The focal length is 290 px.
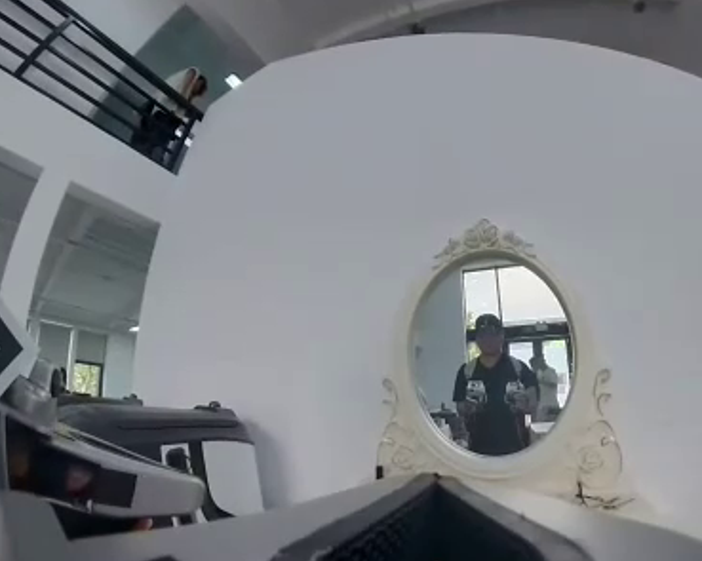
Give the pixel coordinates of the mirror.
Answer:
(493, 354)

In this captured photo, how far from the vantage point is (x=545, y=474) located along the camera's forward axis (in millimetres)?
478

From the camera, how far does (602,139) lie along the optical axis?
696 mm

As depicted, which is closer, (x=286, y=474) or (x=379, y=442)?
(x=379, y=442)

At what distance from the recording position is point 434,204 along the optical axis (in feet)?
3.003

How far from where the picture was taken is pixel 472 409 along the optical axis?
647mm

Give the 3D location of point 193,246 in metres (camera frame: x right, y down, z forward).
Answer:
(-0.946, -0.223, 1.747)

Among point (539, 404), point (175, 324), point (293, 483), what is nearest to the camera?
point (539, 404)

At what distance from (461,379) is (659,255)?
0.672m

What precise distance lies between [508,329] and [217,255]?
1422 millimetres

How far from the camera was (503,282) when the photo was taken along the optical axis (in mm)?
724

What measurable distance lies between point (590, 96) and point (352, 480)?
1.595 meters

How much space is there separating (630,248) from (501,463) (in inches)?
27.41

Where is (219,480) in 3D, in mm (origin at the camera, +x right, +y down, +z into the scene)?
(-380, 497, 651)

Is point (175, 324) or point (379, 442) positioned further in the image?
point (175, 324)

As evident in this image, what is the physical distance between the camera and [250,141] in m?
1.842

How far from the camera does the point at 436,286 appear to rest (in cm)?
82.1

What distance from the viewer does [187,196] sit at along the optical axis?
209.6cm
